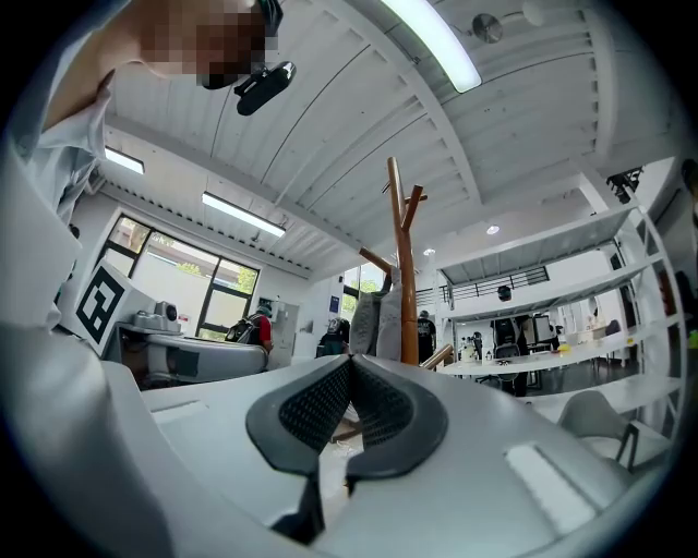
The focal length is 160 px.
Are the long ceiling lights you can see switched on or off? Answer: The long ceiling lights are switched on.
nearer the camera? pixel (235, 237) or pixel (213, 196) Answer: pixel (213, 196)
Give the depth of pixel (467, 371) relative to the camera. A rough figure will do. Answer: ~3 ft
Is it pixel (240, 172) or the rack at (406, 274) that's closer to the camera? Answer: the rack at (406, 274)
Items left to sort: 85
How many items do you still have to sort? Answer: 85 items
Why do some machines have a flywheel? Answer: A flywheel stores rotational energy and helps keep the machine's speed steady.
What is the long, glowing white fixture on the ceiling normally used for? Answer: It is used to light up the room.
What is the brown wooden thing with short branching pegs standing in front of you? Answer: A coat stand
